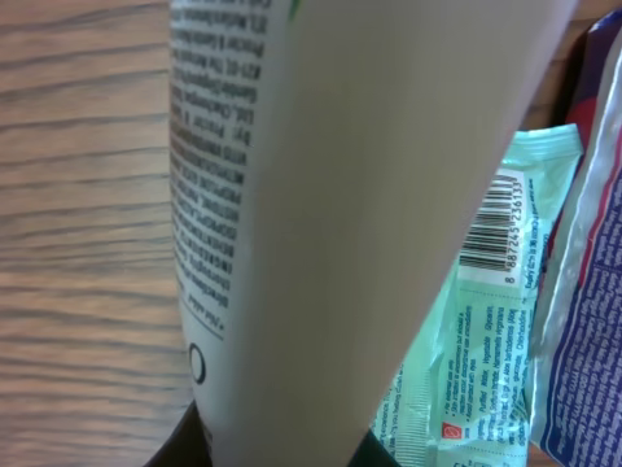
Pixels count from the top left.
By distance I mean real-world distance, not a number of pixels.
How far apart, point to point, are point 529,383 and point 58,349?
Looks like 0.152 m.
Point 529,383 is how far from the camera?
It's 0.134 m away.
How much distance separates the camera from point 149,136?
Roughly 0.125 m from the viewpoint.
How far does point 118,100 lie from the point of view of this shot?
I'd estimate 0.123 m.
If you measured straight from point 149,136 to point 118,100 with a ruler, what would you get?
The distance is about 0.014 m.
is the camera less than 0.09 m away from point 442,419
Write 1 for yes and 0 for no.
0
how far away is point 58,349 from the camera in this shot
It's roughly 0.135 m from the lens.
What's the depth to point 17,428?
Maybe 0.139 m.
